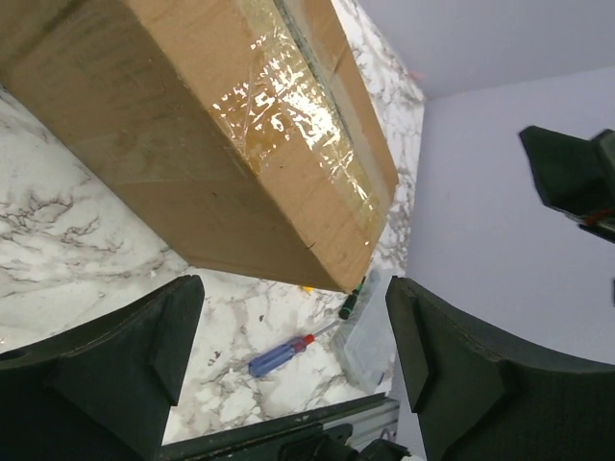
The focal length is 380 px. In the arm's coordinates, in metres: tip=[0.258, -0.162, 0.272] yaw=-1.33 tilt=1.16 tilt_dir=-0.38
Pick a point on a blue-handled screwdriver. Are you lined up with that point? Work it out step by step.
Blue-handled screwdriver: pixel (279, 355)
Spot straight below the gripper: (45, 253)
Gap right in the image ~ 0.268 m
Gap up in the image ~ -0.155 m
Image right, in the arm's axes = (cos(yaw), sin(yaw)) = (cos(-1.33), sin(-1.33)) = (0.238, -0.971)
Image up, in the arm's axes = (-sin(yaw), cos(yaw)) = (0.971, 0.238)
Move = gap right * image right + gap up * image up = 0.268 * (0.238, -0.971) + (-0.155) * (0.971, 0.238) = (-0.087, -0.297) m
Target = tip + move = (0.258, -0.162) + (-0.087, -0.297) = (0.171, -0.459) m
Distance to move = sqrt((-0.087)**2 + (-0.297)**2) = 0.309 m
Lined up (within 0.02 m)? 0.309 >= 0.02, so no
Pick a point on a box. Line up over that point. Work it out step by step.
Box: pixel (223, 114)
Spot straight below the gripper: (45, 253)
Gap right in the image ~ 0.012 m
Gap up in the image ~ 0.078 m
Image right, in the arm's axes = (cos(yaw), sin(yaw)) = (cos(-1.33), sin(-1.33)) = (0.238, -0.971)
Image up, in the arm's axes = (-sin(yaw), cos(yaw)) = (0.971, 0.238)
Move = gap right * image right + gap up * image up = 0.012 * (0.238, -0.971) + 0.078 * (0.971, 0.238) = (0.079, 0.007) m
Target = tip + move = (0.258, -0.162) + (0.079, 0.007) = (0.337, -0.155) m
Distance to move = sqrt(0.079**2 + 0.007**2) = 0.079 m
Already lined up (within 0.02 m)? 0.079 >= 0.02, so no
